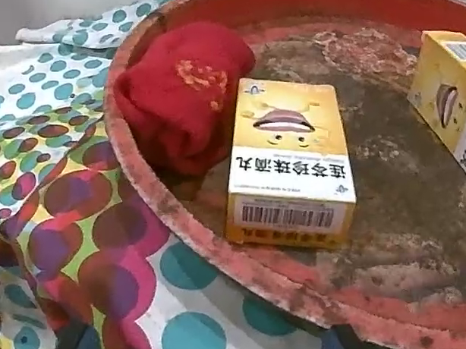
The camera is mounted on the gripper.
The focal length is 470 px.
**Question:** In the picture, does the path from the small carton at 291,170 to the red tray at 446,269 go down or up?
**Answer:** Down.

**Question:** Given that the red tray at 446,269 won't move, must the small carton at 291,170 go left or right to reach it?
**Answer:** Right.

**Question:** Is the width of the small carton at 291,170 shorter than 8 cm?
**Answer:** Yes.

